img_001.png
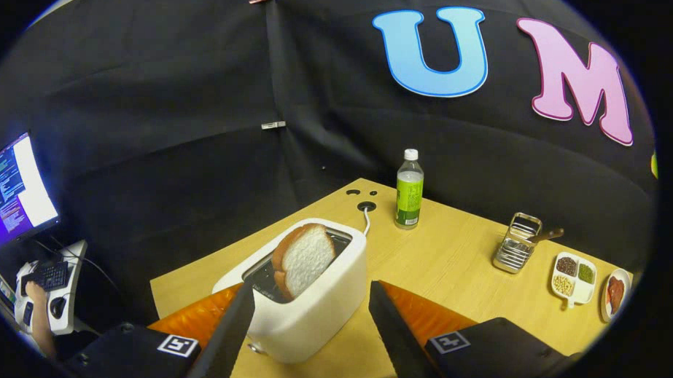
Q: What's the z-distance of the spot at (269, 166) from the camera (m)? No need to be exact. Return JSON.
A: {"result_m": 0.97}
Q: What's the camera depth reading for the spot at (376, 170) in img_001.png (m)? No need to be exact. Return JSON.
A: {"result_m": 0.85}
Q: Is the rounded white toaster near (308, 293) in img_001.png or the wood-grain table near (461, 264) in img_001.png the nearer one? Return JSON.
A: {"result": "rounded white toaster"}
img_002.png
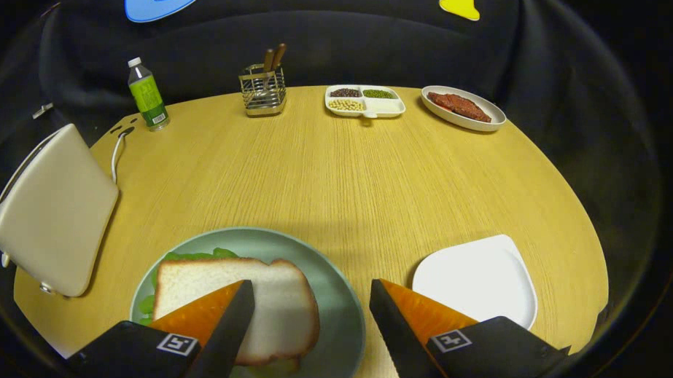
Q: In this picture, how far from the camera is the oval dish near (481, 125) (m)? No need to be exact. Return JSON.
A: {"result_m": 0.39}
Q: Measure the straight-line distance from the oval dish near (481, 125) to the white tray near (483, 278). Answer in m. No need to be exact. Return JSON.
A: {"result_m": 0.34}
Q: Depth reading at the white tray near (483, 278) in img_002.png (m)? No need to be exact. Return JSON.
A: {"result_m": 0.20}
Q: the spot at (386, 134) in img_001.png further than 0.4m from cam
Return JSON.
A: {"result": true}
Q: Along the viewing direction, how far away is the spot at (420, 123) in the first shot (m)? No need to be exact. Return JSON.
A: {"result_m": 0.64}
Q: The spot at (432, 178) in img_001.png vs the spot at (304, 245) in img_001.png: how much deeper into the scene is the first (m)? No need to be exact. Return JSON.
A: {"result_m": 0.46}
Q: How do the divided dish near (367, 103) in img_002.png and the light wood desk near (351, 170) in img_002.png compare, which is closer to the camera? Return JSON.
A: {"result": "light wood desk"}
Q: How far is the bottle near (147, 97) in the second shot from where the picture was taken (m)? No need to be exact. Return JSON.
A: {"result_m": 0.38}
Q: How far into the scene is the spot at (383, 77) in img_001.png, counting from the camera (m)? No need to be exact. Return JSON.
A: {"result_m": 0.64}
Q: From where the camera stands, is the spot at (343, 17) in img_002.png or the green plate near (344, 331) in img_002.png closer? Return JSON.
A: {"result": "green plate near (344, 331) in img_002.png"}
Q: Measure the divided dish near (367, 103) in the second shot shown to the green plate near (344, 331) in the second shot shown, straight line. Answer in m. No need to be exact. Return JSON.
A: {"result_m": 0.44}
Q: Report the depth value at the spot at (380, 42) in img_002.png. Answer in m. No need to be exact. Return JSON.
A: {"result_m": 0.52}
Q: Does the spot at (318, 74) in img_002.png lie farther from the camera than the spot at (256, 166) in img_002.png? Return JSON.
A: {"result": true}
